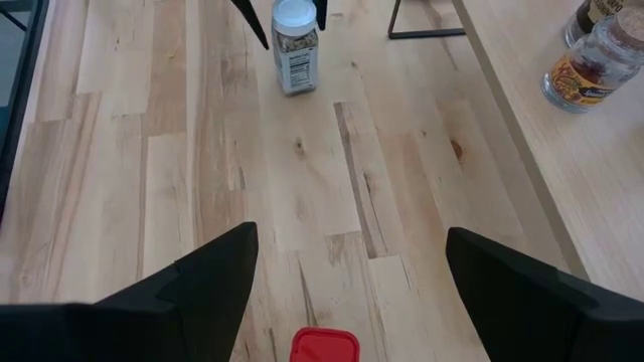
In this image, the depth of the surface at [561, 79] is roughly 22.8 cm.
The Euclidean distance from the surface at [294, 294] to the surface at [127, 40] measures 39.7 cm.
Along the camera's viewing axis, the surface at [345, 343] is 22.6 cm out.
